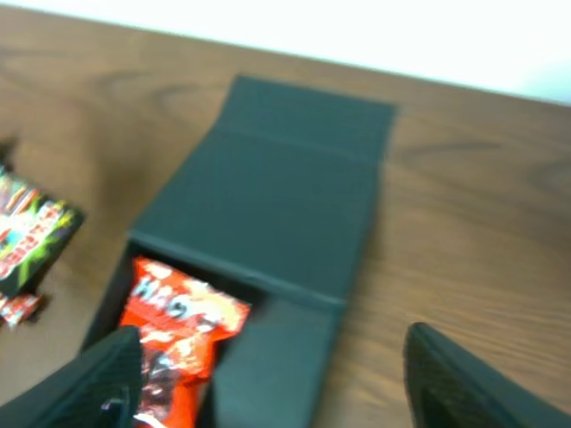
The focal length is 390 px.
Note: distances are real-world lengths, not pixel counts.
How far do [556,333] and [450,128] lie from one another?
22.3cm

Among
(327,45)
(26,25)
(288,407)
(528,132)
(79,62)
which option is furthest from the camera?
(26,25)

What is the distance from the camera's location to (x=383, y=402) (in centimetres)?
35.1

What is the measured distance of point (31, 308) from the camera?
0.398 metres

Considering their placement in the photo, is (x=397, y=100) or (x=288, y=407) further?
(x=397, y=100)

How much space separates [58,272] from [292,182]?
0.924ft

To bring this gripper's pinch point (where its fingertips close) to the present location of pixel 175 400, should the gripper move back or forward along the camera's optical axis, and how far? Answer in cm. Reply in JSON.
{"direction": "forward", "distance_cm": 23.9}

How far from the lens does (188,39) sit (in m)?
0.513

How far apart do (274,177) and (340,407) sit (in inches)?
8.92

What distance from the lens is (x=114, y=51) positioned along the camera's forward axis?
521mm

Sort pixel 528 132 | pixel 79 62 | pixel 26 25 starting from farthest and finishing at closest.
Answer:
pixel 26 25, pixel 79 62, pixel 528 132

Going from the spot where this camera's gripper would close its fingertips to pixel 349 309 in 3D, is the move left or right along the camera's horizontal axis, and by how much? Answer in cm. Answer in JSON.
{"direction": "right", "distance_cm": 6.6}

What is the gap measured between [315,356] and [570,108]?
1.228 ft

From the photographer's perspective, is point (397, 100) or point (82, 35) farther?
point (82, 35)

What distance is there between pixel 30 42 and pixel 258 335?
53.9 centimetres

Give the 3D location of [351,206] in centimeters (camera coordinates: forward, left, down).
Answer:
(37.8, -6.3, -0.7)

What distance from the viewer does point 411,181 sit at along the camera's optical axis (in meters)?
0.415

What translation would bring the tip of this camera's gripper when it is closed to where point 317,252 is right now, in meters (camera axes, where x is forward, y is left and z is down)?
(0.241, -0.031, -0.001)

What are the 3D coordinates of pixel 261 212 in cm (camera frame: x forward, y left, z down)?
(36.4, 2.3, -0.2)

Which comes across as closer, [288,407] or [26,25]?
[288,407]

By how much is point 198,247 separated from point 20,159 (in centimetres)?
31.9

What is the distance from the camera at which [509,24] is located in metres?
0.379

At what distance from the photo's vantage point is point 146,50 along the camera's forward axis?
0.515m

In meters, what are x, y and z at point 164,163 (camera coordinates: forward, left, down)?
(0.455, 0.144, -0.060)

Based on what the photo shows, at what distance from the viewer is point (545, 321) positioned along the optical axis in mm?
358

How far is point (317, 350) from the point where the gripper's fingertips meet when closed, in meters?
0.292

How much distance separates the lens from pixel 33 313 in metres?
0.411
